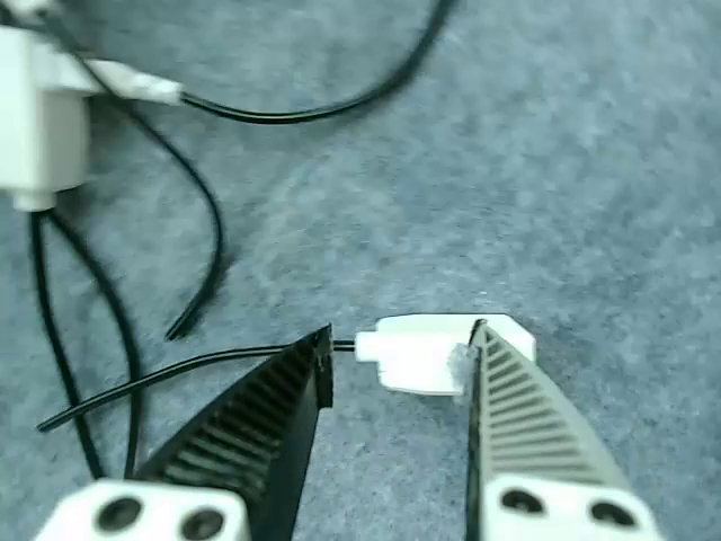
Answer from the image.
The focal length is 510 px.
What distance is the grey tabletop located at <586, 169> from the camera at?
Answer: About 7 inches
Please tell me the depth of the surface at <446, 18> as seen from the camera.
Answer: About 6 inches
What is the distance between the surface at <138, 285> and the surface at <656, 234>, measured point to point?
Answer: About 7 inches
